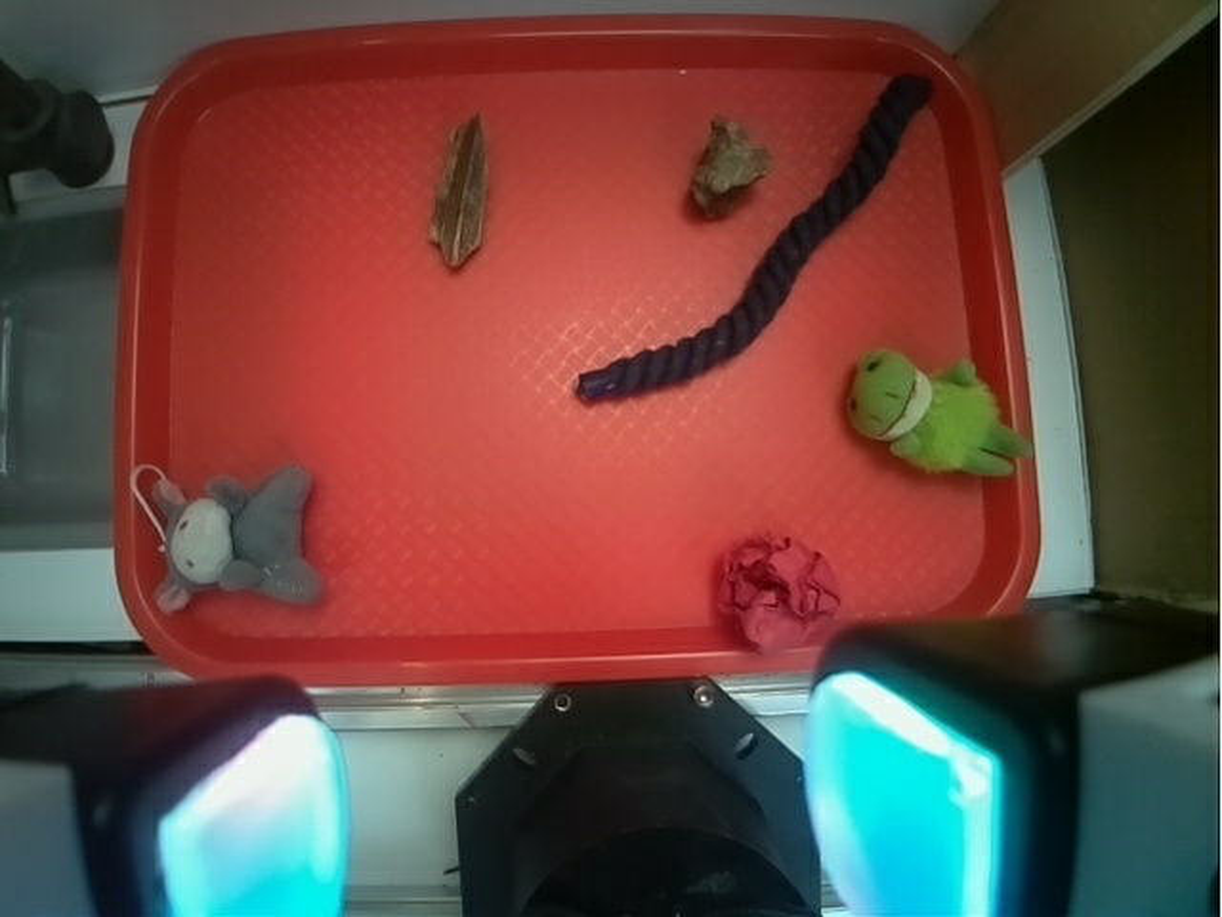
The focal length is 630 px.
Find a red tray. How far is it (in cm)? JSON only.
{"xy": [382, 383], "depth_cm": 27.9}
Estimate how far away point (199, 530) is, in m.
0.25
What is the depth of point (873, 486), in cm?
28.1
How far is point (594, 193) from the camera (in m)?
0.29
